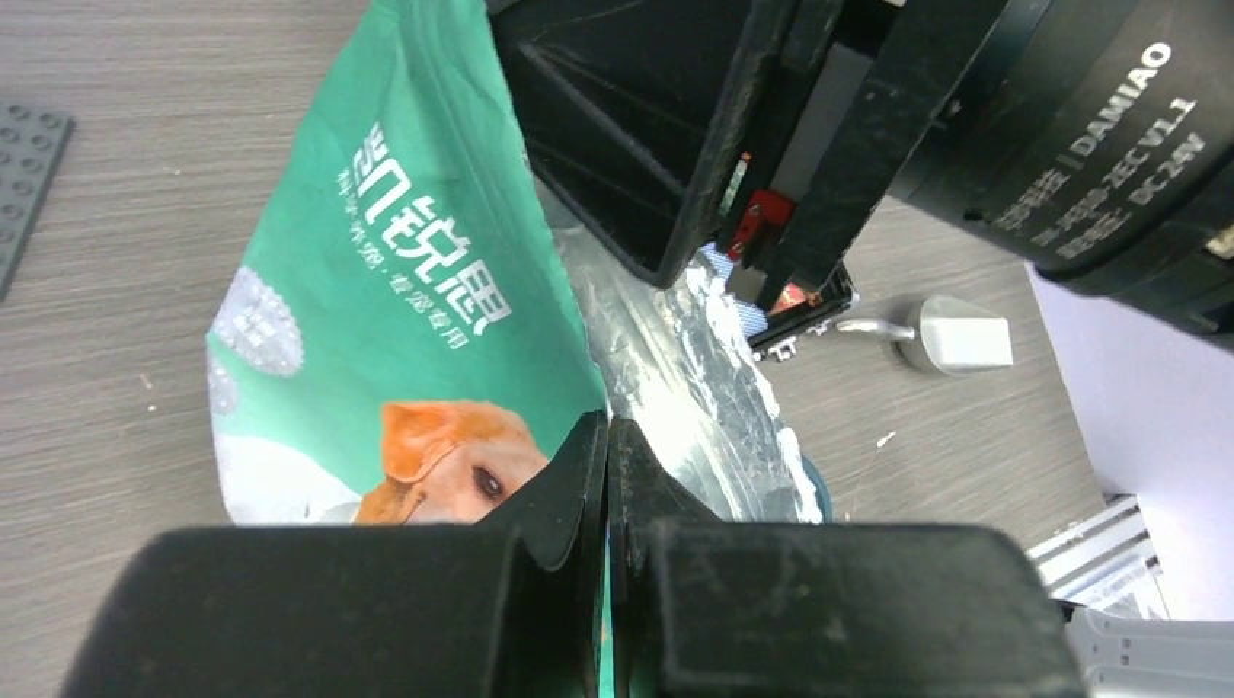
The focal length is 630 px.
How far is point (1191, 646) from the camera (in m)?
0.380
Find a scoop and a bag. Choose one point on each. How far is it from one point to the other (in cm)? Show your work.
Scoop: pixel (953, 341), depth ≈ 63.2 cm
Bag: pixel (405, 377), depth ≈ 18.6 cm
Difference across the image ≈ 40.4 cm
Depth difference = 63.2 - 18.6 = 44.6 cm
Distance = sqrt(difference across the image^2 + depth difference^2) = sqrt(40.4^2 + 44.6^2) = 60.2 cm
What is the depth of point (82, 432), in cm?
37.9
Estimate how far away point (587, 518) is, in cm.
8.5
